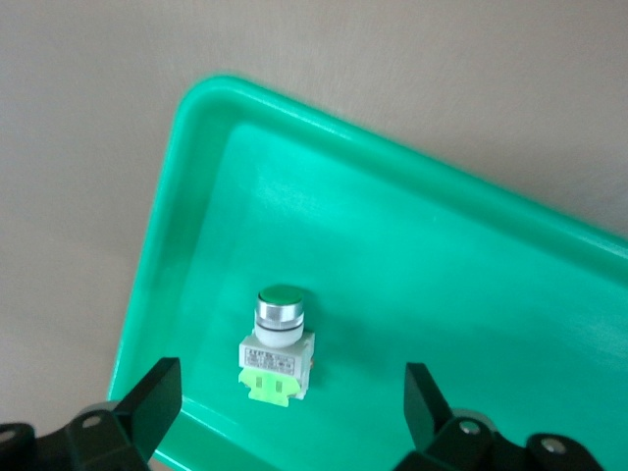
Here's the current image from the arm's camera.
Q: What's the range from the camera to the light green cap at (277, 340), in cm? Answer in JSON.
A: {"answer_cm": 20.7}
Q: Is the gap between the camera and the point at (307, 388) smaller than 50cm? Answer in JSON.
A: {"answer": true}
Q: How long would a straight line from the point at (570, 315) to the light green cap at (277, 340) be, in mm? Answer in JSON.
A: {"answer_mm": 152}
